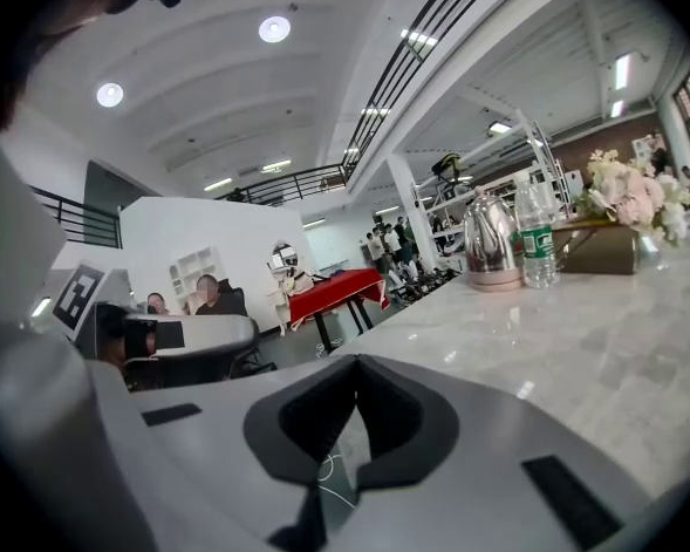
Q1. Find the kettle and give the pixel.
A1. (492, 240)

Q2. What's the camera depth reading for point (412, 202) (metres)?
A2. The depth is 2.78 meters.

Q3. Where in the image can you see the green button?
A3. I can't see the green button here.

